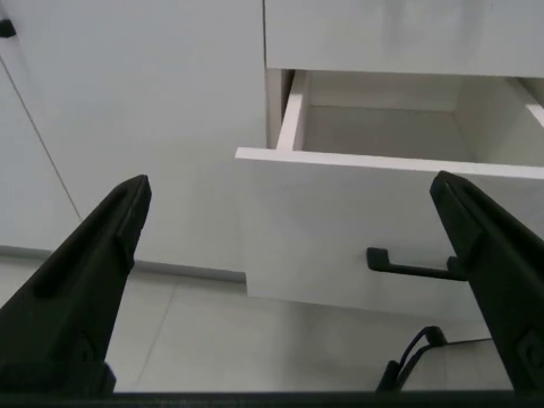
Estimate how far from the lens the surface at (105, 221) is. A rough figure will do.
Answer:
10 centimetres
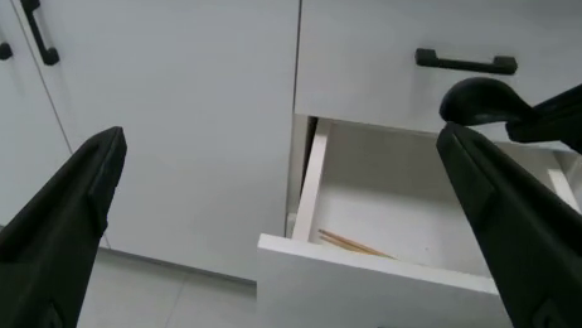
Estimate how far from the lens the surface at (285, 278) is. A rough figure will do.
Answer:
45 centimetres
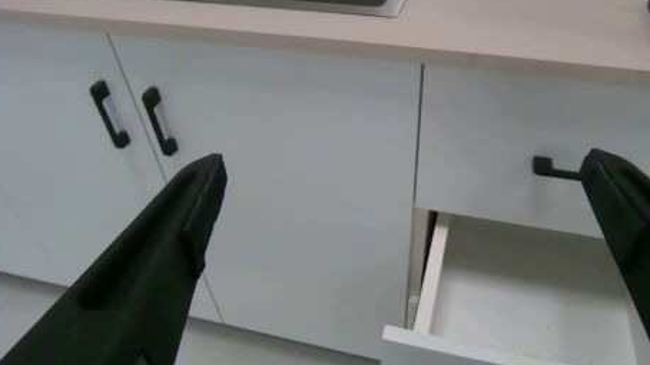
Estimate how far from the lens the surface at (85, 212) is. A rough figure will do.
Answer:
87 centimetres
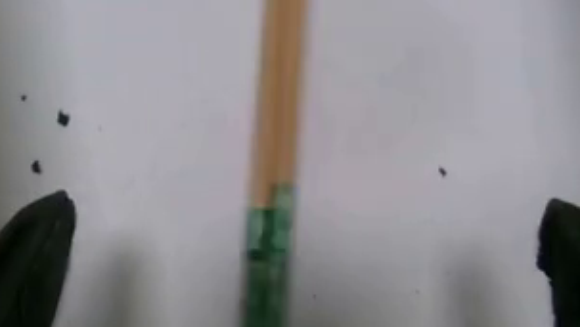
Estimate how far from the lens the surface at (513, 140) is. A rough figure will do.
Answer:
20 centimetres
